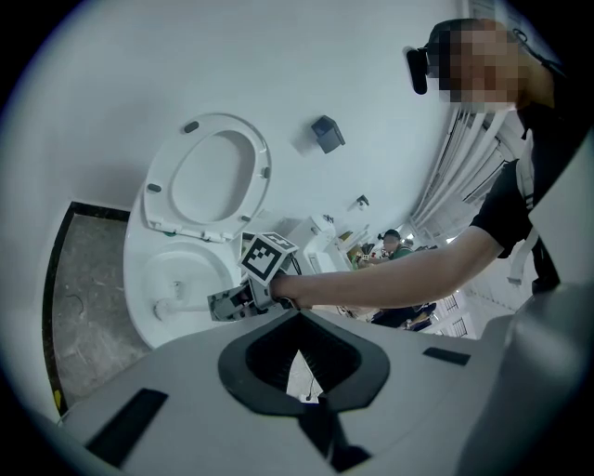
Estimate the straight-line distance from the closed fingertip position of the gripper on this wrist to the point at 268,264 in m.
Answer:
0.11

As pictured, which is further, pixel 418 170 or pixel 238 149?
pixel 418 170

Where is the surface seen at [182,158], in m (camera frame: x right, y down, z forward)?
(-0.310, -0.214, 0.286)

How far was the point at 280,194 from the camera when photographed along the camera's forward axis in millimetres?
1038

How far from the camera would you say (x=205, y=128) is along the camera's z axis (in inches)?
10.75

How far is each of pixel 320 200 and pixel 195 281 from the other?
1169mm

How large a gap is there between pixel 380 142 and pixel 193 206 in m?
1.36

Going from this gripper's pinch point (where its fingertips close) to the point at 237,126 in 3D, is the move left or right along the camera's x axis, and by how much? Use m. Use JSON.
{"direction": "left", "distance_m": 0.176}

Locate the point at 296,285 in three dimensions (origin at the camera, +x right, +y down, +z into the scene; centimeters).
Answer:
(-0.1, 7.8, 21.8)

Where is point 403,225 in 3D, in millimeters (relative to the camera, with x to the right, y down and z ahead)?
(3483, -397, 3945)

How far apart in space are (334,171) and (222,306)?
1147mm

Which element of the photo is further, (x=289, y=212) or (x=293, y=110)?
(x=289, y=212)

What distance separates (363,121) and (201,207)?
42.28 inches

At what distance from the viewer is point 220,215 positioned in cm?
47.8

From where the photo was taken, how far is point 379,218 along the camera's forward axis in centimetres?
250.8

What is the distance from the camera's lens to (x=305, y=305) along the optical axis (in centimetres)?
22.1

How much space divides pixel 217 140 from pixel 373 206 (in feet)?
6.94

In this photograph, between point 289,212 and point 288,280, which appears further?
point 289,212

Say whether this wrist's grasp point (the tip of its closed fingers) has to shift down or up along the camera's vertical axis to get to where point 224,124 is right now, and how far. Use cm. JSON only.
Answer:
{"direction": "up", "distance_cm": 36.0}

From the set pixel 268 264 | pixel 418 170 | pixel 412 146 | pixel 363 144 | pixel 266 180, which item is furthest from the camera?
pixel 418 170

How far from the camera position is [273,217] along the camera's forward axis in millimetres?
1233

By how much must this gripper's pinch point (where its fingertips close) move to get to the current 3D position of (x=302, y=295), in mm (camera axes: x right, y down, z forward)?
(0, 39, 105)

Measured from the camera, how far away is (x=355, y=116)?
0.69 meters

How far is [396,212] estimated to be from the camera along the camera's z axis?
273.4cm

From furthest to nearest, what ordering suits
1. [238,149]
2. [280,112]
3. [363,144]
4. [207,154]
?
[363,144] > [280,112] > [238,149] > [207,154]

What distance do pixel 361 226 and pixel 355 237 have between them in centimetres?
26.3

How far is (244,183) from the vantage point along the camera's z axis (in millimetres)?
450
